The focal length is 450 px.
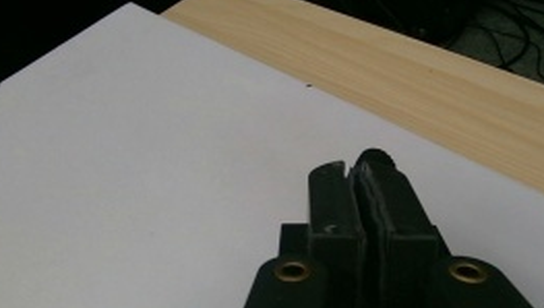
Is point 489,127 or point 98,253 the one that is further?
point 489,127

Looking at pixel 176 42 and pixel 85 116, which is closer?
pixel 85 116

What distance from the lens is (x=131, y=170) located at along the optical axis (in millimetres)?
264

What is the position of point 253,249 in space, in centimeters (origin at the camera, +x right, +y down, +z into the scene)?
(-0.8, 4.5, 21.3)

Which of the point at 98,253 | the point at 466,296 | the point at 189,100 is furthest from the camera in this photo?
the point at 189,100

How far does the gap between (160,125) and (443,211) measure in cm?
17.5

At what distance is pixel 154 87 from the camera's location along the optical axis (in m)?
0.311

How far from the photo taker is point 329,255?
0.077 metres

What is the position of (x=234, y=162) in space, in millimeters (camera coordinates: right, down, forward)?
(-20, 5, 252)

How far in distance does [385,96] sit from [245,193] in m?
0.120

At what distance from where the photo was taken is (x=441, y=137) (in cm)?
26.1

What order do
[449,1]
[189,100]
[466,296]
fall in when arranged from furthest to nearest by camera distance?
1. [449,1]
2. [189,100]
3. [466,296]

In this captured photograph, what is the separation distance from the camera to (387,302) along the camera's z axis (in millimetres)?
75

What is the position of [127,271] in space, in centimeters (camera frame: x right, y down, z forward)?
(-6.9, 5.6, 21.9)

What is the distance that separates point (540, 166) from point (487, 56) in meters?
1.143

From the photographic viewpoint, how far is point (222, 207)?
0.234 metres

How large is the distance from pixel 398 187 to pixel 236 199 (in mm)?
152

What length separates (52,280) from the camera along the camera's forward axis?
8.86 inches

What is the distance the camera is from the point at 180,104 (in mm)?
294

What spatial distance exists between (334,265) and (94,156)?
23.3 cm

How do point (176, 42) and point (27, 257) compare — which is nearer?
point (27, 257)

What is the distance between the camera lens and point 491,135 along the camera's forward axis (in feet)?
0.839
